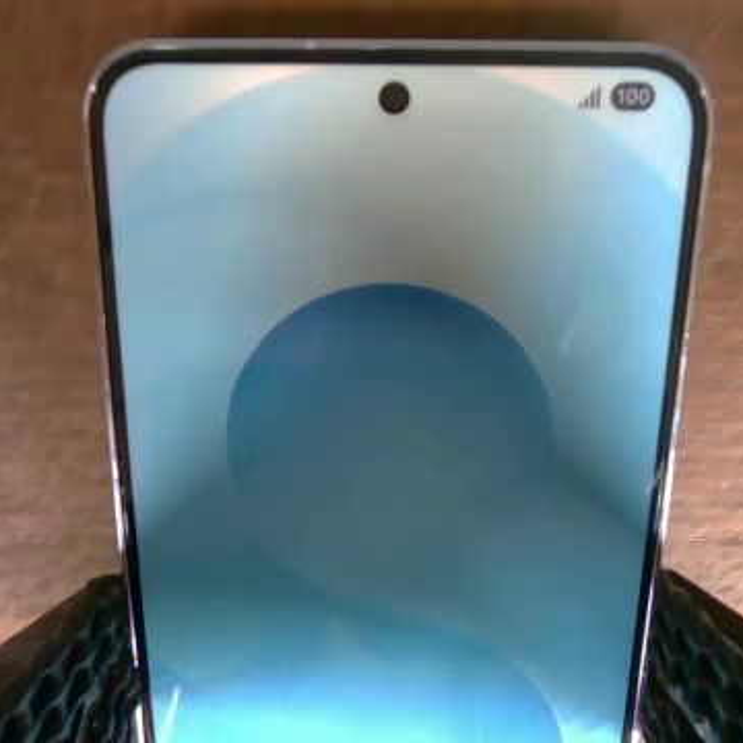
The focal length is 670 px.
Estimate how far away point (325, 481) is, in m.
0.084
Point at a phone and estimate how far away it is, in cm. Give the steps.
Pixel: (399, 209)
Endpoints: (110, 392), (675, 392)
Size in pixels = 675 - 110 = 565 px
Physical size: about 6.9 cm
Depth = focal length * physical size / size in pixels = 670 * 6.9 / 565 = 8.2 cm
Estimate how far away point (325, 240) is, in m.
0.078
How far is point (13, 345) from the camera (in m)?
0.091
